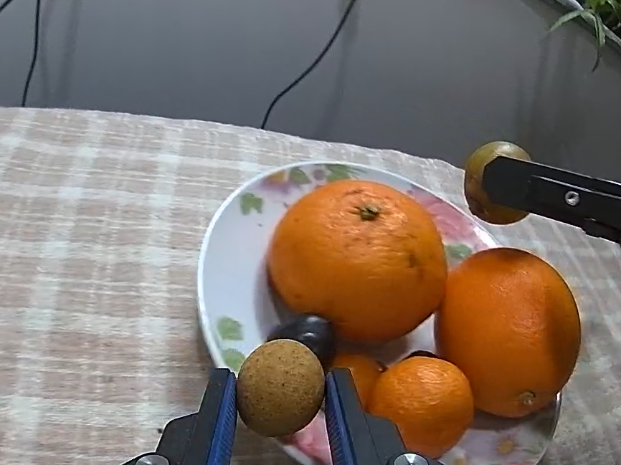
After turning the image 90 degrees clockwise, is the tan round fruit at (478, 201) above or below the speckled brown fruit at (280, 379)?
below
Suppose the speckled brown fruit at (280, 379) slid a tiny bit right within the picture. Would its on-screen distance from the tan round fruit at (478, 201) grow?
no
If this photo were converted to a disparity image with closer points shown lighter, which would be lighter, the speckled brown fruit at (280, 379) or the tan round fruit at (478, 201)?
the speckled brown fruit
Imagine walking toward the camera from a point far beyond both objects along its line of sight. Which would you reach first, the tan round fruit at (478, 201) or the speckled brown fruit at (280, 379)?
the tan round fruit
